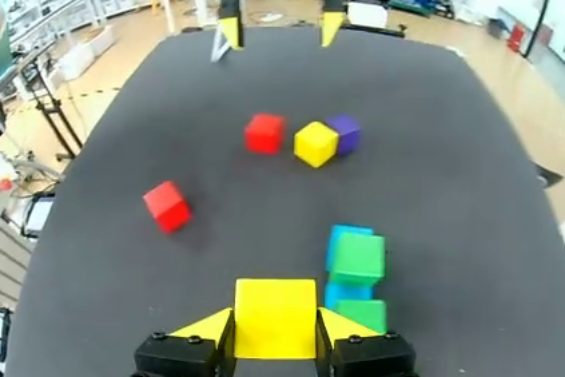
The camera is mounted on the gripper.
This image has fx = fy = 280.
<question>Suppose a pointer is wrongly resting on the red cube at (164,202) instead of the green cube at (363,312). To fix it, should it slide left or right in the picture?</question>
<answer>Right.</answer>
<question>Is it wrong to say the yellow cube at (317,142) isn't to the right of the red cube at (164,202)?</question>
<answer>Yes.</answer>
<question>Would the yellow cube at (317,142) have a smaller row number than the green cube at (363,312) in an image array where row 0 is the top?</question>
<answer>Yes.</answer>
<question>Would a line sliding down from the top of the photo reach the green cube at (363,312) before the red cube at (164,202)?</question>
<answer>No.</answer>
